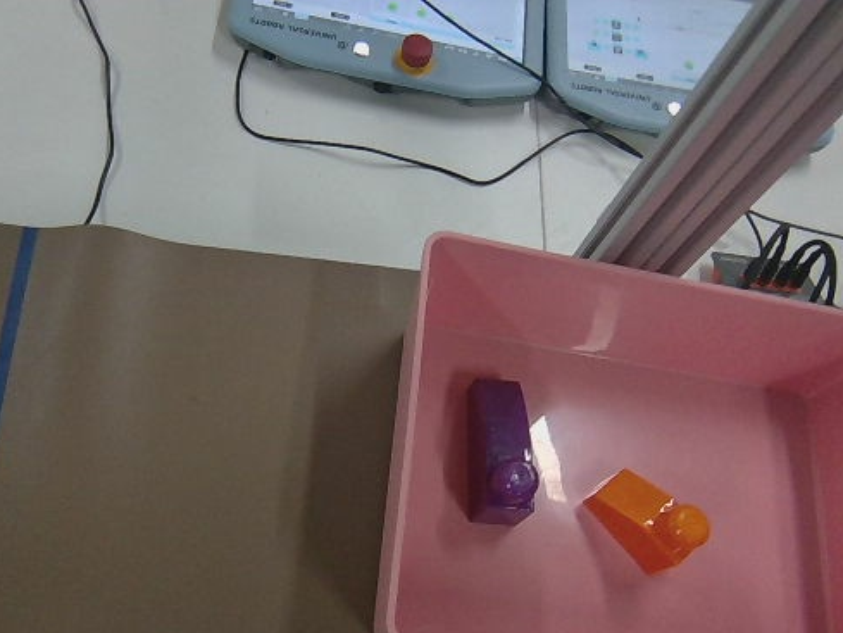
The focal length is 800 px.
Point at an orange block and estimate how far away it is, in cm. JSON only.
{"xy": [657, 528], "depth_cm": 48.6}
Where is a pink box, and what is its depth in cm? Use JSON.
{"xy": [776, 413], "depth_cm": 58.2}
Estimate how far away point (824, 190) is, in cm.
81.8
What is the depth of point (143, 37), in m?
0.750
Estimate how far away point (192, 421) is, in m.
0.513
